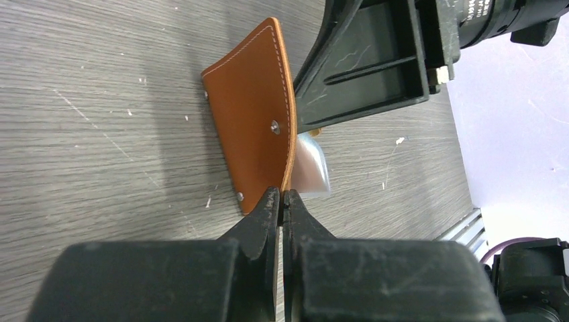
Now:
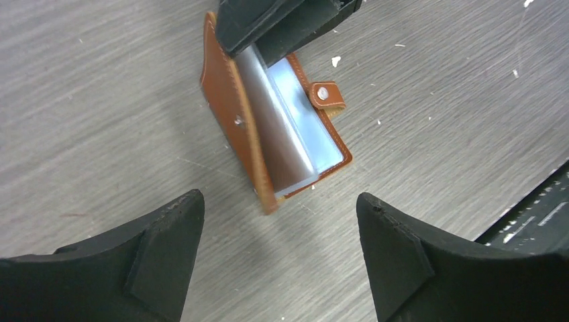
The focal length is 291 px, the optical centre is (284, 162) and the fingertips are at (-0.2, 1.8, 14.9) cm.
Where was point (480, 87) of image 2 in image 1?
[362, 183]
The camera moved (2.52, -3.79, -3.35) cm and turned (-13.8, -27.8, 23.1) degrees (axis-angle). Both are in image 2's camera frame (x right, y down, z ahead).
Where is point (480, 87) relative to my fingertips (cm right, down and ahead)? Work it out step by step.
In image 1: (362, 183)
Lens distortion: small
Without the rotation = (362, 183) rotated by (13.8, 27.8, -23.1) degrees = (541, 28)
Shift in x = 541 - 480 = 61 px
Pixels from centre = 541 - 284 = 257 px
Depth = (focal length × move right - pixels from centre × move ahead) / shift = (291 × 2.52 - 257 × (-3.35)) / 61 = (733.32 - (-860.95)) / 61 = 1594.27 / 61 = 26.1 cm
Right of the camera ≈ 17.8 cm
Down from the camera ≈ -6.9 cm
From the fingertips = (right, down, depth) - fingertips = (17.8, -6.9, 26.1) - (-0.2, 1.8, 14.9) = (18.0, -8.7, 11.2) cm
Between the fingers? no
